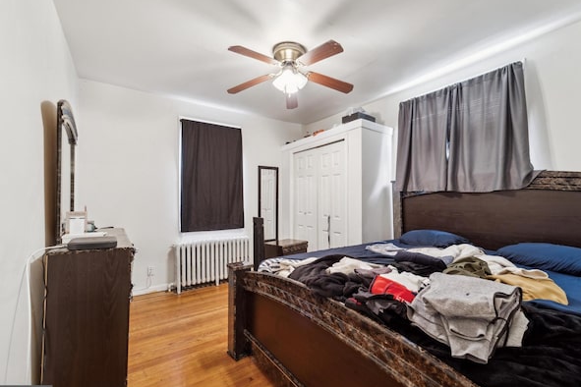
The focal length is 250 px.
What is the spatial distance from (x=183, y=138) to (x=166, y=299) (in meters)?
2.12

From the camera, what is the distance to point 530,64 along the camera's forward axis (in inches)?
89.2

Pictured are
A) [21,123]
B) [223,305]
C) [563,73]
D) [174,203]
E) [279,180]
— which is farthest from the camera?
[279,180]

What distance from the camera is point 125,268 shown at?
1.65 meters

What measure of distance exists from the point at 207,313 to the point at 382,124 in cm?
326

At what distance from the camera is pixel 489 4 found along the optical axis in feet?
6.05

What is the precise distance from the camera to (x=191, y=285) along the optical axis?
353cm

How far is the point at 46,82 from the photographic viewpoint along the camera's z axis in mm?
1681

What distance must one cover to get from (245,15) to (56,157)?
1.71m

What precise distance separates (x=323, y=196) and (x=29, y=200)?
3.03 meters

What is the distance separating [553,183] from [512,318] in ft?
6.65

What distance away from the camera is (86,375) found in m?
1.52

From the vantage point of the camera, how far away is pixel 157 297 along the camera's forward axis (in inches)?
128

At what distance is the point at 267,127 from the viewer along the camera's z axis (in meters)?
4.48

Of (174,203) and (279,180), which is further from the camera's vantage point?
(279,180)

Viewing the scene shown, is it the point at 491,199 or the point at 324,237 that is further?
the point at 324,237

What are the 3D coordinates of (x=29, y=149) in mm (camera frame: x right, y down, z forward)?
(-1325, -221, 1344)

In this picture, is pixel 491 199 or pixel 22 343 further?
pixel 491 199

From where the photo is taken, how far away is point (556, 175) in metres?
2.07

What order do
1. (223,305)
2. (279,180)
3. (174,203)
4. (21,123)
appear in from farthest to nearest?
(279,180) → (174,203) → (223,305) → (21,123)

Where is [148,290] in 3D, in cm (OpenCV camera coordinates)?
(-184, 127, 336)

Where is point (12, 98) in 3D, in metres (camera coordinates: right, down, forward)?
(-1.19, -0.41, 1.14)

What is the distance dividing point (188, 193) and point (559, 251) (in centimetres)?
389
